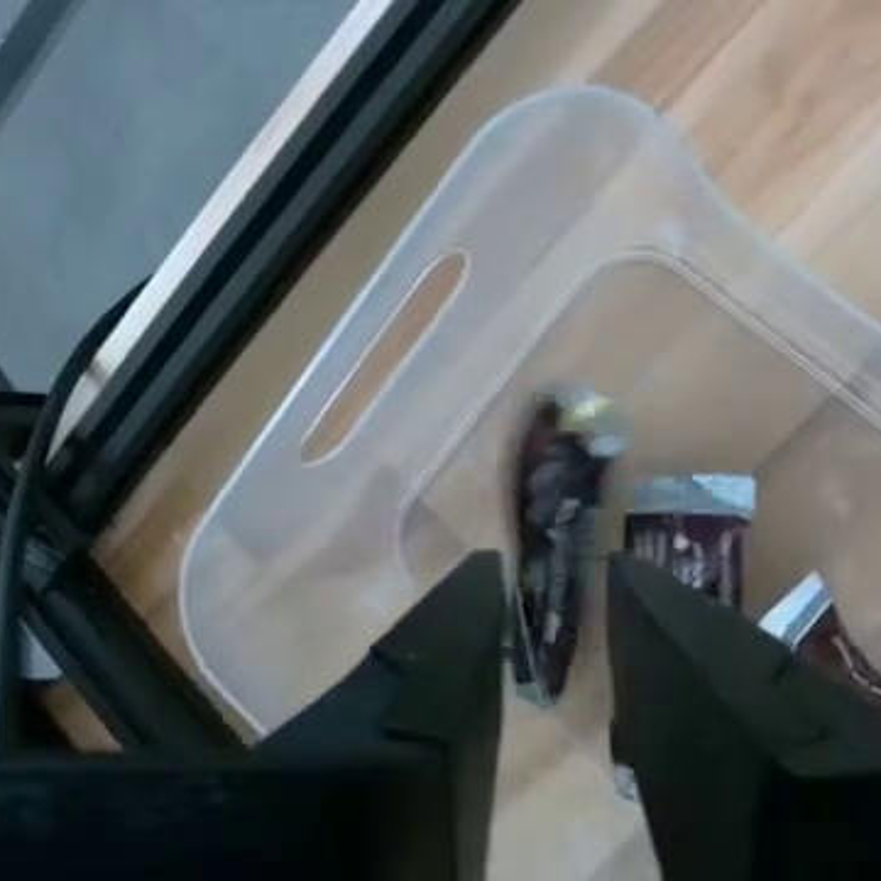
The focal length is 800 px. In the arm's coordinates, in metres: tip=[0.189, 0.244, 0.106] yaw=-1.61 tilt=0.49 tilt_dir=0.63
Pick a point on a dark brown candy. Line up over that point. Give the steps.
Dark brown candy: pixel (549, 529)
Spot straight below the gripper: (645, 533)
Gap right in the picture ≈ -0.021 m
Gap up in the picture ≈ 0.001 m
Picture right, in the arm's axes = (cos(yaw), sin(yaw)) = (cos(-1.61), sin(-1.61)) = (-0.039, -0.999)
Picture up, in the arm's axes = (-sin(yaw), cos(yaw)) = (0.999, -0.039)
Move = gap right · picture right + gap up · picture up = -0.021 · (-0.039, -0.999) + 0.001 · (0.999, -0.039) = (0.002, 0.021) m
New position = tip + move = (0.189, 0.244) + (0.002, 0.021) = (0.191, 0.265) m
Distance to move = √(0.002² + 0.021²) = 0.021 m
Lined up before moving (within 0.02 m)? 0.021 ≥ 0.02, so no
